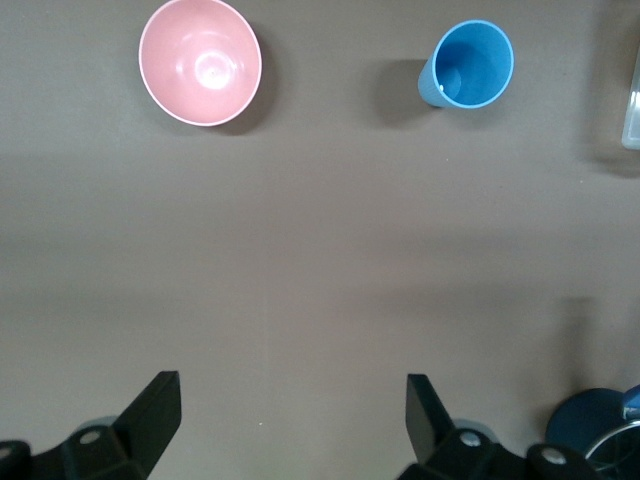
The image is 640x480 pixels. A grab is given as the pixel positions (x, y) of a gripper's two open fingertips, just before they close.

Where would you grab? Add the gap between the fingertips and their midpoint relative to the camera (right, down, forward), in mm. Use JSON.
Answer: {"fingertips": [[444, 31], [479, 110]], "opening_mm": 90, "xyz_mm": [149, -182, 411]}

